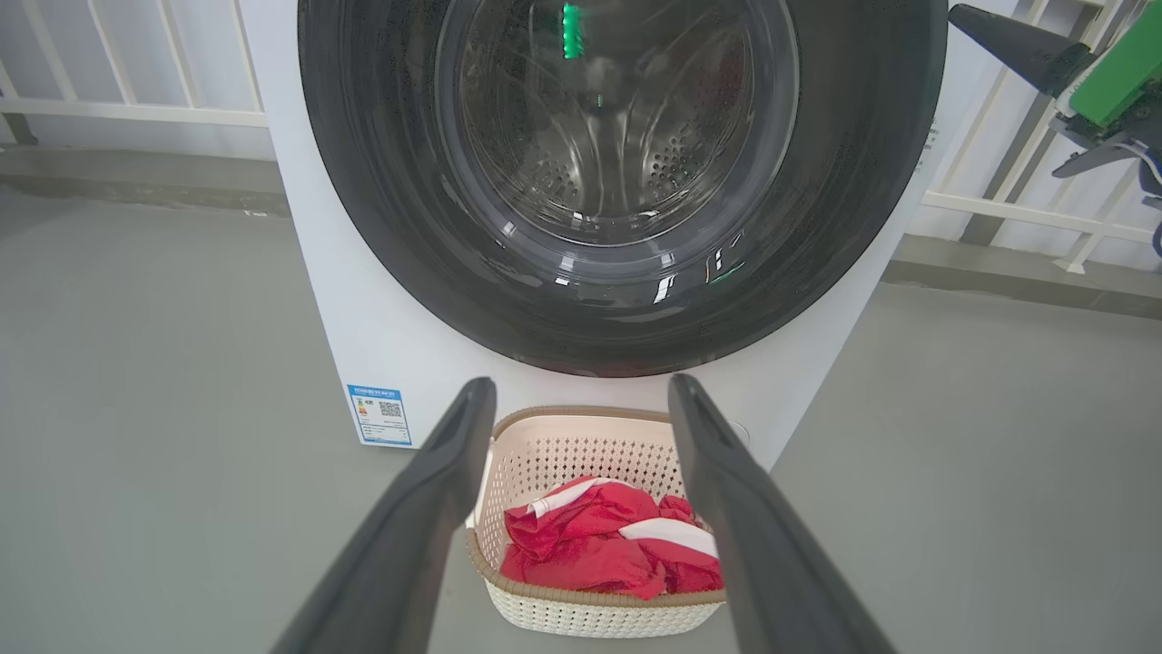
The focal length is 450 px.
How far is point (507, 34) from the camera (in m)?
0.33
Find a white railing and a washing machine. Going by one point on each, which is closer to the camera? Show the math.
White railing: pixel (127, 110), depth ≈ 104.1 cm
Washing machine: pixel (606, 180), depth ≈ 41.3 cm
Depths: 41.3 < 104.1
Closer to the camera: washing machine
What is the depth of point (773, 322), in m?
0.41
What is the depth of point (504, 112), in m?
0.38
